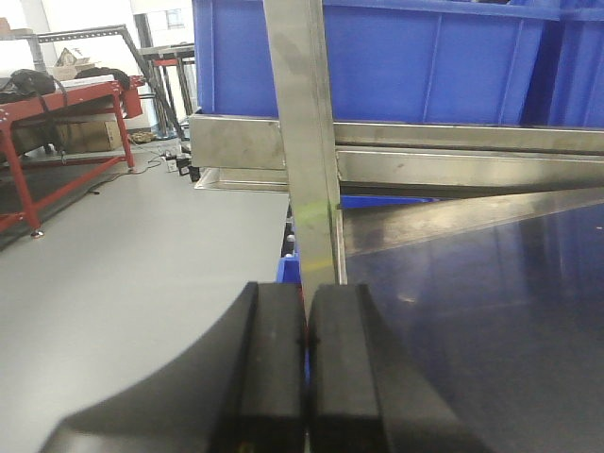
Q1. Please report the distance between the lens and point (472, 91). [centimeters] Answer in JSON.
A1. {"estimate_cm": 61.9}

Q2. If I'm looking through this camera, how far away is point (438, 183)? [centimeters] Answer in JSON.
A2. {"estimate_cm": 58.8}

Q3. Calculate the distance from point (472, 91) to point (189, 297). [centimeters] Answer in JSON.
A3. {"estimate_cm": 198.3}

